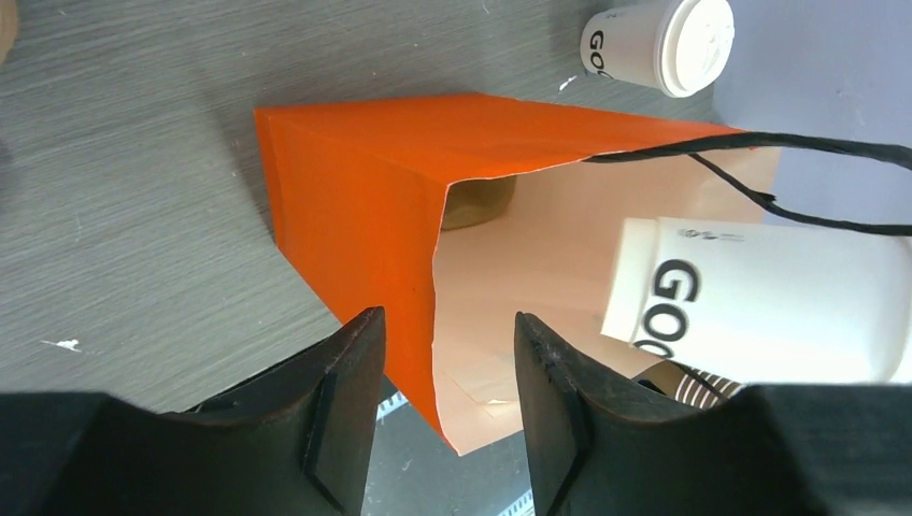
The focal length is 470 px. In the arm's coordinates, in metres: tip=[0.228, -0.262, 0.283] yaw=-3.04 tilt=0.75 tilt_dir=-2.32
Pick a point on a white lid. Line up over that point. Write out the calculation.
White lid: pixel (635, 258)
Where the gripper would land: (404, 284)
Gap right in the image ≈ 0.109 m
Gap up in the image ≈ -0.008 m (measured in the arm's xy plane; from this camera angle, the point appears above the landing spot)
Image right, in the arm's axes = (cos(yaw), sin(yaw)) = (cos(-3.04), sin(-3.04)) = (-0.995, -0.101)
Image up, in the arm's axes = (-sin(yaw), cos(yaw)) = (0.101, -0.995)
Move = gap right × image right + gap up × image up = 0.109 × (-0.995, -0.101) + (-0.008) × (0.101, -0.995) = (-0.109, -0.003) m
New position = tip + move = (0.228, -0.262) + (-0.109, -0.003) = (0.119, -0.265) m
Distance to move = √((-0.109)² + (-0.003)²) = 0.109 m
Lined up before the move (within 0.02 m)? 0.109 ≥ 0.02, so no
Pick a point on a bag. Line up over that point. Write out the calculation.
Bag: pixel (366, 160)
Where the gripper would land: (404, 284)
Gap right in the image ≈ 0.003 m
Gap up in the image ≈ 0.040 m
Image right, in the arm's axes = (cos(yaw), sin(yaw)) = (cos(-3.04), sin(-3.04)) = (-0.995, -0.101)
Image up, in the arm's axes = (-sin(yaw), cos(yaw)) = (0.101, -0.995)
Move = gap right × image right + gap up × image up = 0.003 × (-0.995, -0.101) + 0.040 × (0.101, -0.995) = (0.001, -0.040) m
New position = tip + move = (0.228, -0.262) + (0.001, -0.040) = (0.229, -0.302) m
Distance to move = √(0.001² + (-0.040)²) = 0.040 m
Lined up before the move (within 0.02 m)? 0.040 ≥ 0.02, so no
